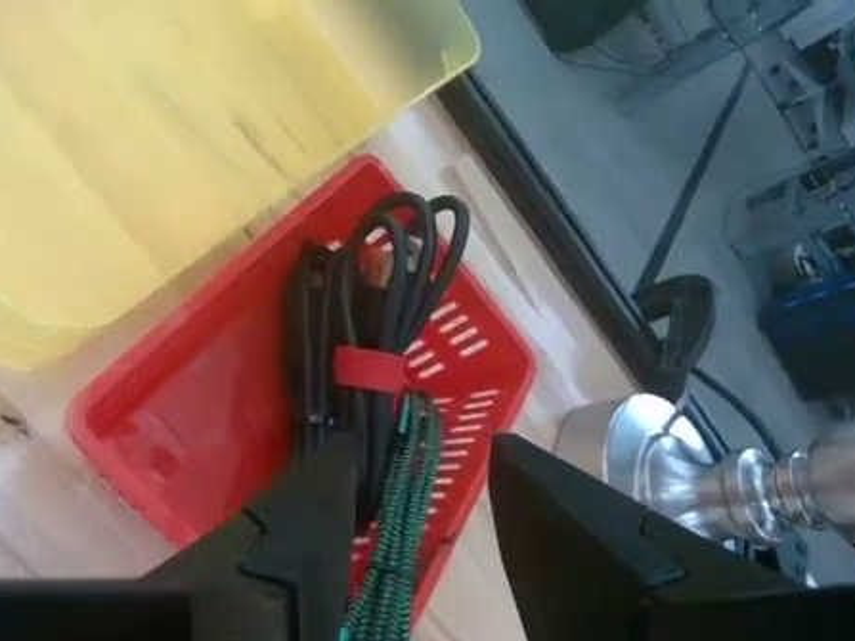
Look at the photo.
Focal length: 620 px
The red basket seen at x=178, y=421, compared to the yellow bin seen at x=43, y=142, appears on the right side in the image.
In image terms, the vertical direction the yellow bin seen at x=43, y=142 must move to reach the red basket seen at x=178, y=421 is down.
